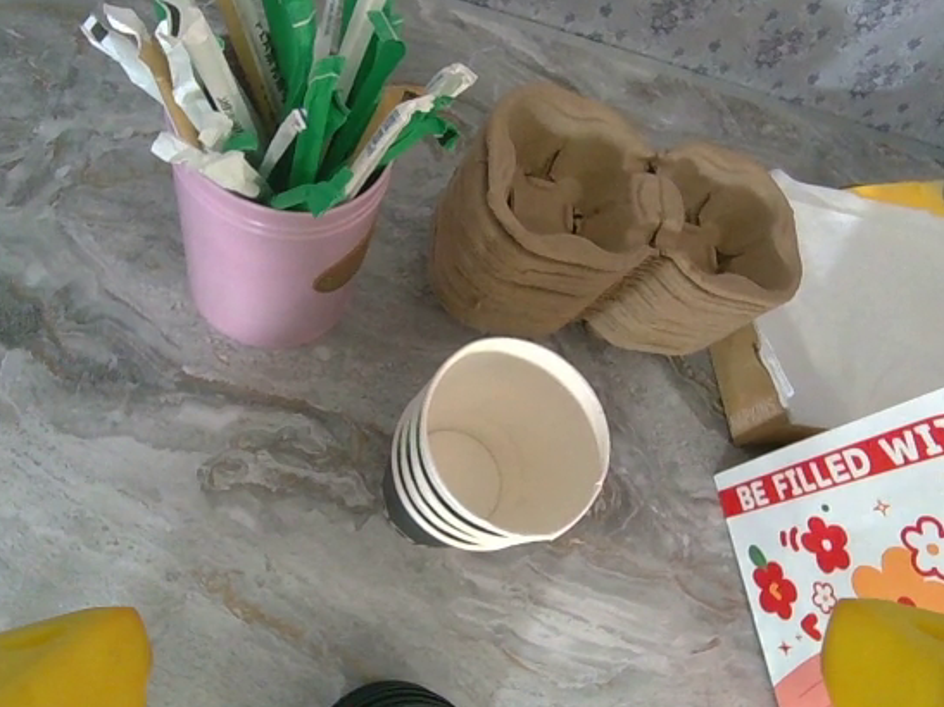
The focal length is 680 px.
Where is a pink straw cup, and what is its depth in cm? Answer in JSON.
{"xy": [266, 249], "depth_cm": 32.3}
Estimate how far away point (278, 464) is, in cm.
41.3
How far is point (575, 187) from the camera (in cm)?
41.8
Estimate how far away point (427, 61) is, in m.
0.554
